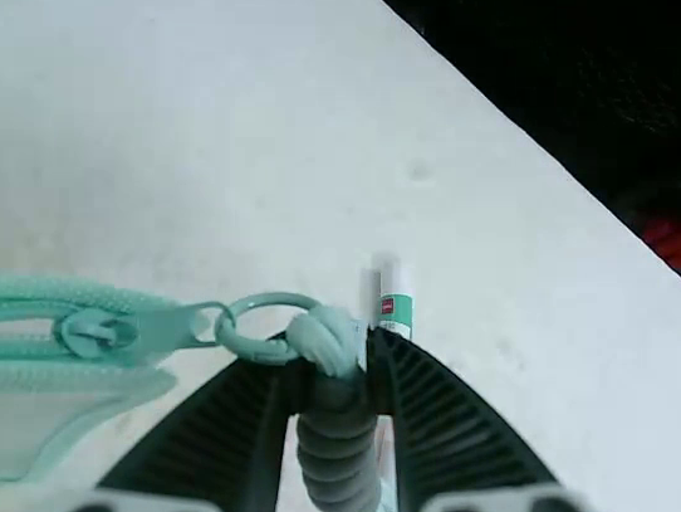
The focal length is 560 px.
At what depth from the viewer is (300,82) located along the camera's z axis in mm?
417

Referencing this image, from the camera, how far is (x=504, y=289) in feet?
1.333

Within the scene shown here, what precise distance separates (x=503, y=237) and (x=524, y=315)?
6.1 centimetres

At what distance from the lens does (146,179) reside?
350mm

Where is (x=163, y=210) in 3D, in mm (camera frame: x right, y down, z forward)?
(-106, -27, 346)

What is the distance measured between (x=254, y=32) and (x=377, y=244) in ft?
0.605

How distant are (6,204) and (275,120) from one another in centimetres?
17.1

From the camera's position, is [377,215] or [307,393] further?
[377,215]

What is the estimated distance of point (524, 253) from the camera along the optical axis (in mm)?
424

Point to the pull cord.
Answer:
[331, 442]

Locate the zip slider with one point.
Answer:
(86,328)

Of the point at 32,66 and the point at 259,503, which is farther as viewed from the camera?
the point at 32,66

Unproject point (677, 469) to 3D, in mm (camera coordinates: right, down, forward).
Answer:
(245, 156, 404)

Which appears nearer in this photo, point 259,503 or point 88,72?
point 259,503

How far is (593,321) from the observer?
0.423m

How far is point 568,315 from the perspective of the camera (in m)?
0.417

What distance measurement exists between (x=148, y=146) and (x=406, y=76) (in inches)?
8.26

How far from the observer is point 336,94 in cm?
42.3

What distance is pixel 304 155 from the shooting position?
0.394 m
